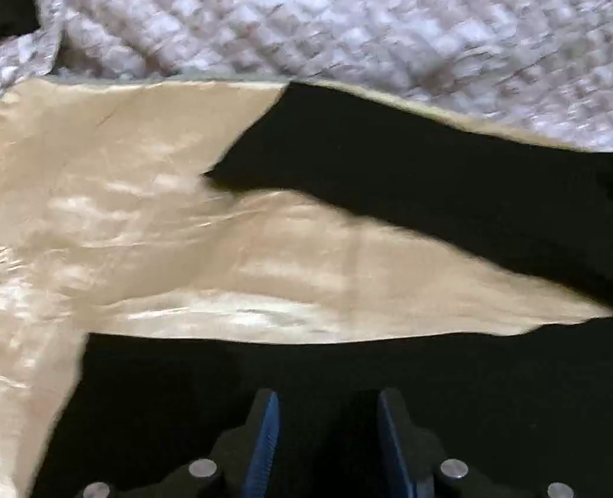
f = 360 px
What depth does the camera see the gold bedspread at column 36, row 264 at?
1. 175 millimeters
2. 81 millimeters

1.

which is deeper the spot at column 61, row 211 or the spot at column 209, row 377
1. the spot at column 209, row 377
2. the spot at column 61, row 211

2.

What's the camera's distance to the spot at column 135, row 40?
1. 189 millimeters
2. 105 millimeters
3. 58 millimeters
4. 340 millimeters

4.

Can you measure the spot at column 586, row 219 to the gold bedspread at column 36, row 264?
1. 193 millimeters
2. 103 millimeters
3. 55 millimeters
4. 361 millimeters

4.

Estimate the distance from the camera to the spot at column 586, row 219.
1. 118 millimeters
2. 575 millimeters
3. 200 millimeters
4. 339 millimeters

3.

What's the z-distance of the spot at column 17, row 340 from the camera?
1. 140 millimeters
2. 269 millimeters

1.

